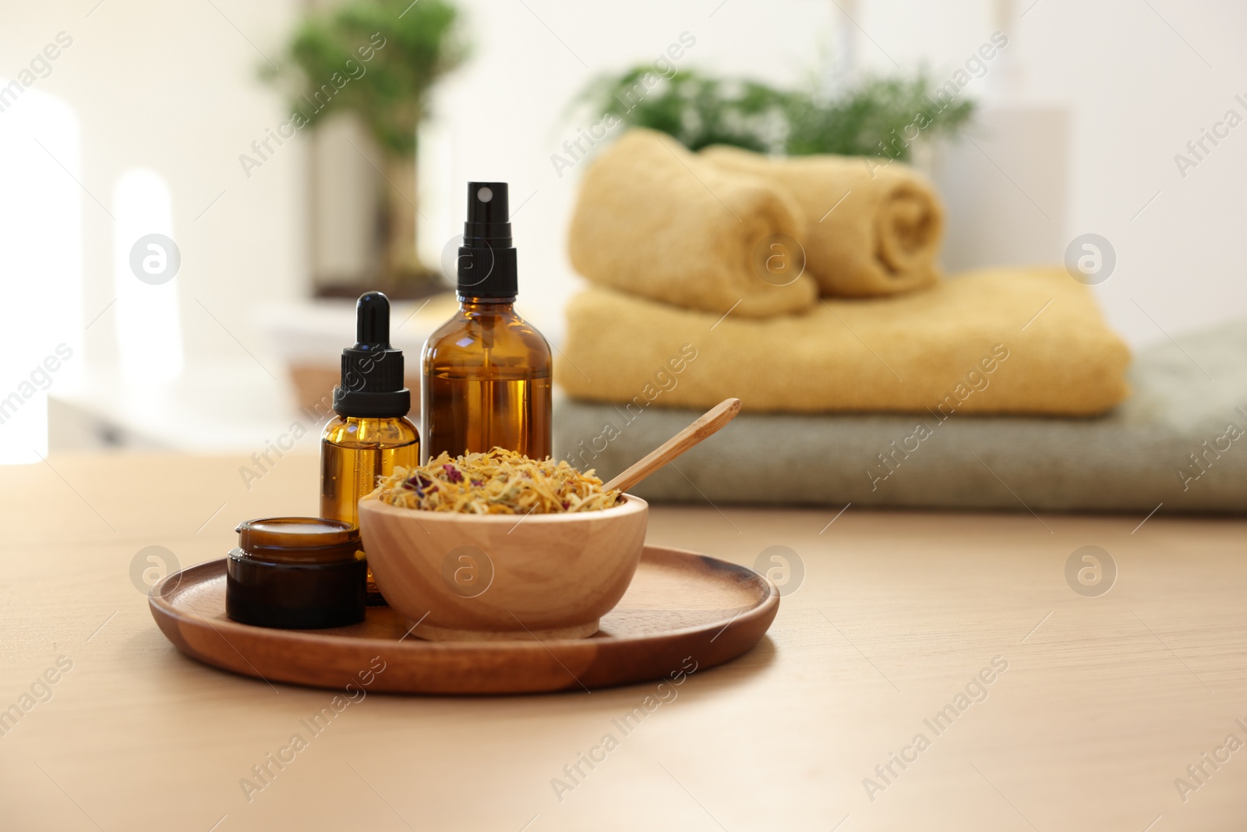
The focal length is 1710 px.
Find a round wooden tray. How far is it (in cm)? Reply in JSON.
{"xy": [623, 646], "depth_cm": 58.9}
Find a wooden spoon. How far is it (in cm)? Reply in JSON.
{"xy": [676, 444], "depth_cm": 65.7}
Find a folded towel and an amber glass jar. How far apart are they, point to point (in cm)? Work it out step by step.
Folded towel: pixel (860, 353), depth ≈ 94.4 cm
Amber glass jar: pixel (296, 574), depth ≈ 61.8 cm
Gap in the image plane ≈ 26.6 cm
Depth gap = 94.4 − 61.8 = 32.6 cm
Straight-line distance = √(gap in the image plane² + depth gap²) = √(26.6² + 32.6²) = 42.1 cm
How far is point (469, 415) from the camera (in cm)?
68.6
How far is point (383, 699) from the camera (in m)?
0.583
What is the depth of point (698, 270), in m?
0.950
